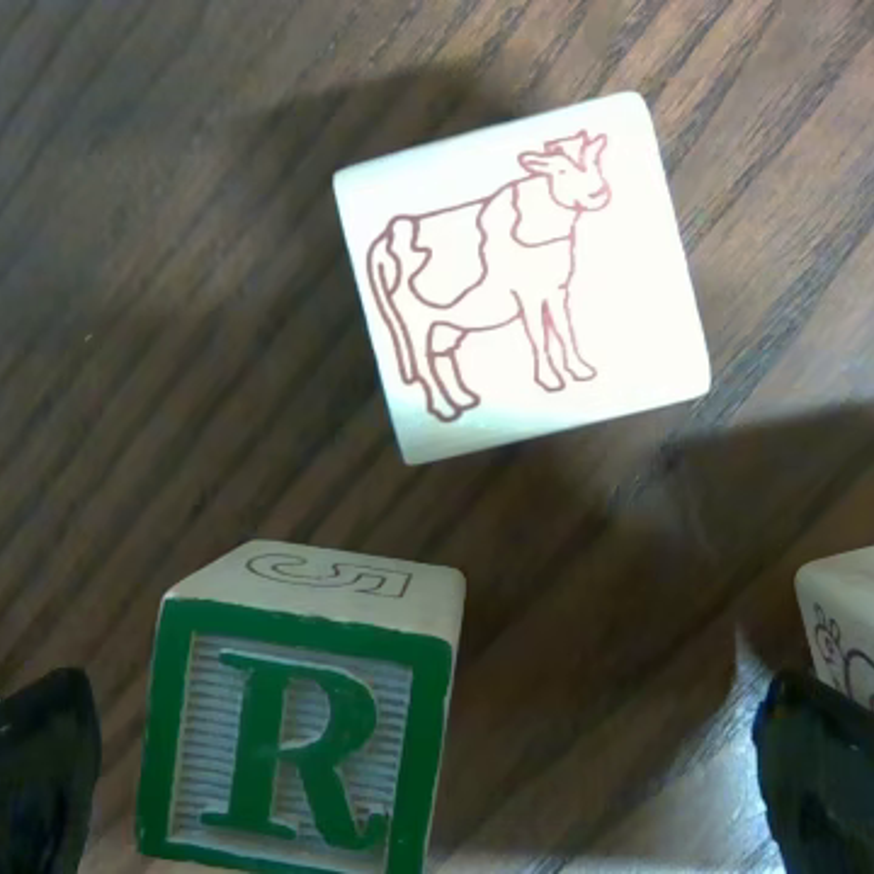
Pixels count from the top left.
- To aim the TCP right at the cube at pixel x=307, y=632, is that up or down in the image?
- up
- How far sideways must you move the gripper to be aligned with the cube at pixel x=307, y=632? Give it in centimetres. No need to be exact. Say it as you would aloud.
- left: one centimetre
